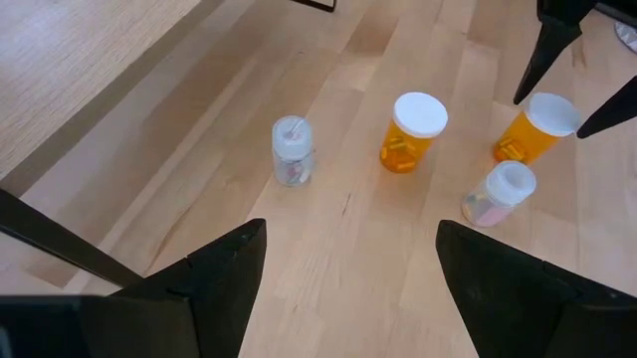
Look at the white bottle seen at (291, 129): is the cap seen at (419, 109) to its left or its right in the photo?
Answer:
Right
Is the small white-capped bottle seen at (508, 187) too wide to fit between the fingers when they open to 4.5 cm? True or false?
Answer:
False
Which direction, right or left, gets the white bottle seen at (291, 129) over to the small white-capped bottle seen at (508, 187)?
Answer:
Right
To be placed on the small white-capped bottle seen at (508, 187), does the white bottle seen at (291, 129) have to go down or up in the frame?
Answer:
Down
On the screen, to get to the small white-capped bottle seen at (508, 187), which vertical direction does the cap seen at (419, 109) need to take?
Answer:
Down
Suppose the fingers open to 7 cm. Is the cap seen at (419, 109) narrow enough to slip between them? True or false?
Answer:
True
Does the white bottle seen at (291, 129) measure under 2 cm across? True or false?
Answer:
False
